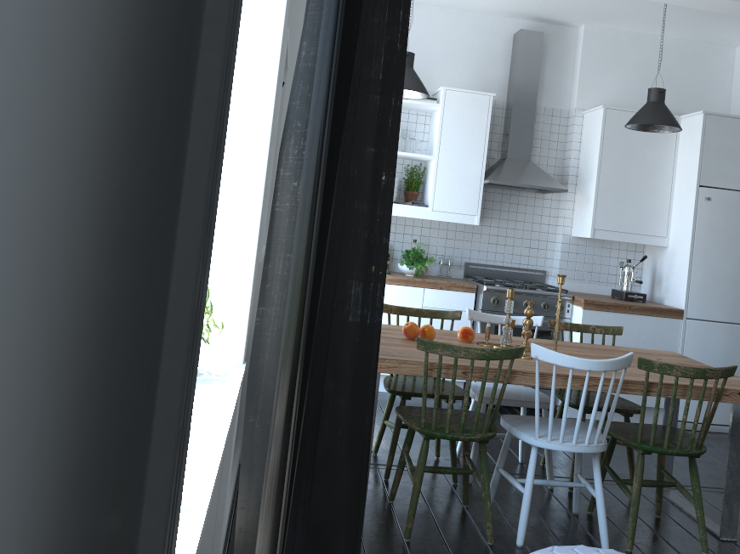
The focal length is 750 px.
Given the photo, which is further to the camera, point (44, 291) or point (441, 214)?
point (441, 214)

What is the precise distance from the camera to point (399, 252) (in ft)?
20.1

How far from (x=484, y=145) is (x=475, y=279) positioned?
1046 millimetres

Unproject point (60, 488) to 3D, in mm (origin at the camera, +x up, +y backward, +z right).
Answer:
(-119, -446, -175)

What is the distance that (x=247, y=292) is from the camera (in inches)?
96.8

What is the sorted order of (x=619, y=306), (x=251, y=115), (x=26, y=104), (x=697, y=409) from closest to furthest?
(x=26, y=104) < (x=251, y=115) < (x=697, y=409) < (x=619, y=306)

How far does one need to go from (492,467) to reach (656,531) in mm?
930

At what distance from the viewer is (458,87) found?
19.9 ft

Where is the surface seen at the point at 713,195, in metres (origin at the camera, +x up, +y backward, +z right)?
(0.60, -5.49, 2.56)

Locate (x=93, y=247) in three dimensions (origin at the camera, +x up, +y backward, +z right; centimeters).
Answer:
(2, -44, -16)

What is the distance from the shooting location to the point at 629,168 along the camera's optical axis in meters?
5.75

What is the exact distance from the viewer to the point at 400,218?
20.1 ft

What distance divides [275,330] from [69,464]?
68cm

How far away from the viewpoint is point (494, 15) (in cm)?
605

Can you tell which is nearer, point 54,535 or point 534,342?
point 54,535

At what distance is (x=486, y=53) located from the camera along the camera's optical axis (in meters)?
6.07

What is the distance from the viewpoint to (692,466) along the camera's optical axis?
340 cm

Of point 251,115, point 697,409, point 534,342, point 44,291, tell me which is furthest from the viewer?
point 534,342

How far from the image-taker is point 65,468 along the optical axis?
45cm

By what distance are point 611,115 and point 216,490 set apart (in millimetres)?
4421

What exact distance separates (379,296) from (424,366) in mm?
2644

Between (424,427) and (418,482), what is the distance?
0.72 feet

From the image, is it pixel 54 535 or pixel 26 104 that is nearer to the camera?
pixel 26 104
